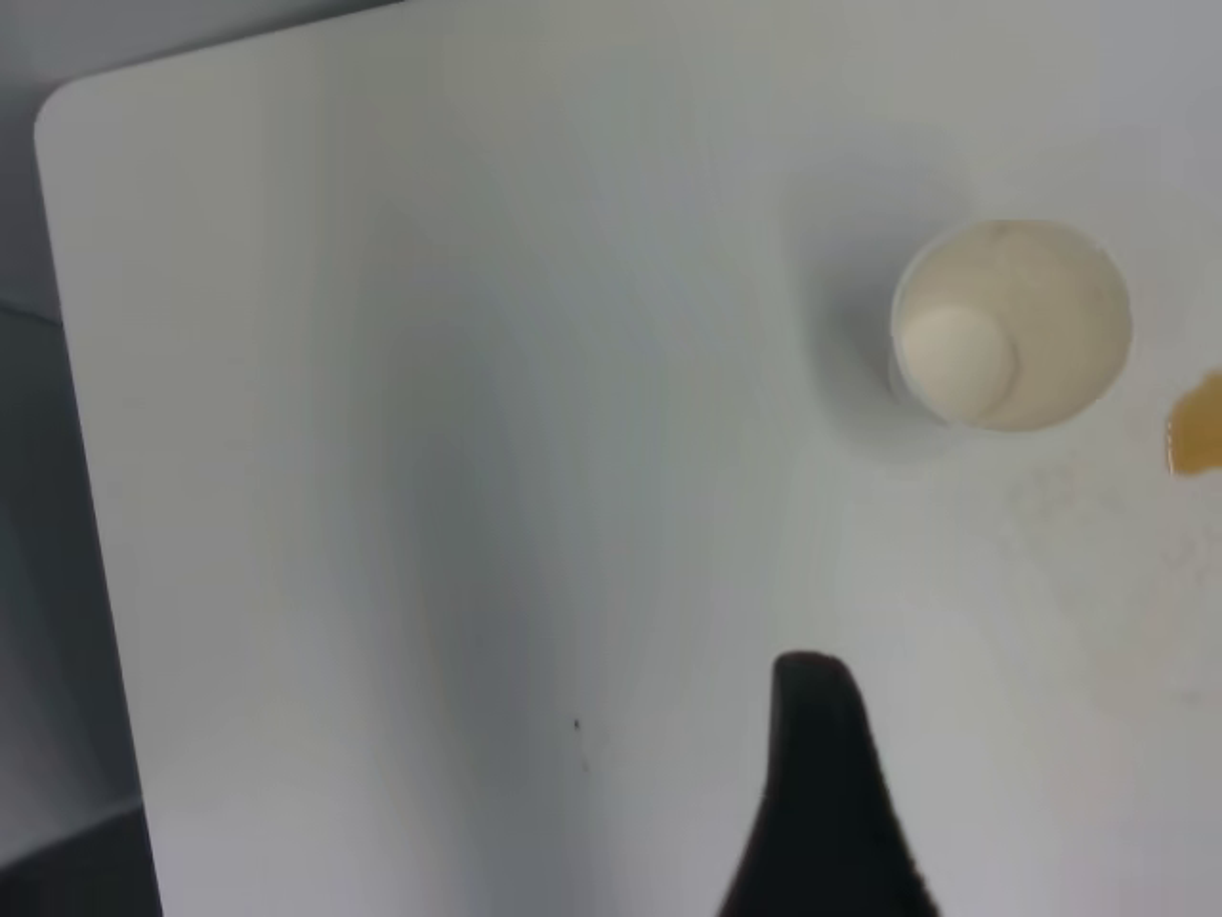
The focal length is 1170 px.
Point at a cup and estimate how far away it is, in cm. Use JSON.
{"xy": [1012, 319], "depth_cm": 55.2}
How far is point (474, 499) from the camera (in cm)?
57.6
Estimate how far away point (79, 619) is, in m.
0.673
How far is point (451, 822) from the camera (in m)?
0.092
